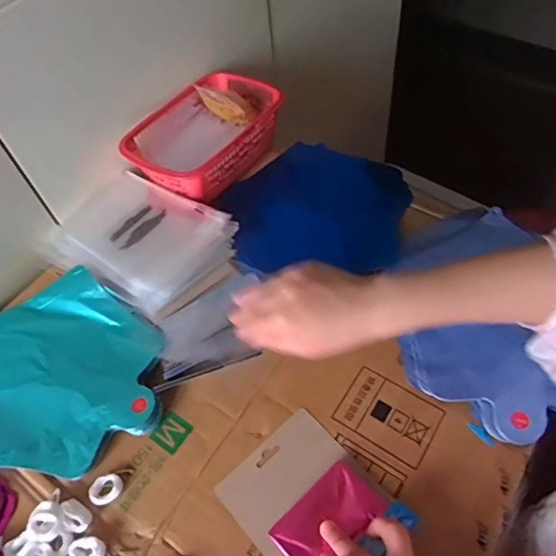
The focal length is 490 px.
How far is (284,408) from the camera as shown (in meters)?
0.50

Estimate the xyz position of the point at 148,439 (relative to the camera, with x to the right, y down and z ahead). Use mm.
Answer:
(-129, 161, 492)

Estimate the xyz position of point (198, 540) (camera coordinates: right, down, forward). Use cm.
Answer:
(-7.0, 23.3, 43.7)

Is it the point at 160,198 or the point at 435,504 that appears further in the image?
the point at 160,198

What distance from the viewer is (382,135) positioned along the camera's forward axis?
4.877 feet

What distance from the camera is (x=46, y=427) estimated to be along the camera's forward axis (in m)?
0.50

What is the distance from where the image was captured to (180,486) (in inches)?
18.23

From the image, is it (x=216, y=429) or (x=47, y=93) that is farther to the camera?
(x=47, y=93)

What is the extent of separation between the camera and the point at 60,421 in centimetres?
50.2

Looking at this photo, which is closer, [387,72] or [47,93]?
[47,93]

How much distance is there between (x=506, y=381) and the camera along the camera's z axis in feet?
1.61

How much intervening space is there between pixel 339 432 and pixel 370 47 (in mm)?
1154

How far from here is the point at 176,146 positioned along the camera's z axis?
0.73m

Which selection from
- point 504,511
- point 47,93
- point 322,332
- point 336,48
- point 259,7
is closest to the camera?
point 322,332

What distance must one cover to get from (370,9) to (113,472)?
3.952 ft

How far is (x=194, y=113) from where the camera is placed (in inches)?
28.22

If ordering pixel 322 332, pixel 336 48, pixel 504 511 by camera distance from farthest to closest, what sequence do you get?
1. pixel 336 48
2. pixel 504 511
3. pixel 322 332

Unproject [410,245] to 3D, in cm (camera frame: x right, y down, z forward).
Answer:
(16.8, -4.1, 62.6)

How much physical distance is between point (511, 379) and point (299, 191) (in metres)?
0.36

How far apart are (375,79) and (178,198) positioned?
3.118 ft

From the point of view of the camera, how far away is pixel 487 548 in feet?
1.38

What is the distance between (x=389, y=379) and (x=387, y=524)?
14.9cm

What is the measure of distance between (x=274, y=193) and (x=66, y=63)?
31.4 cm
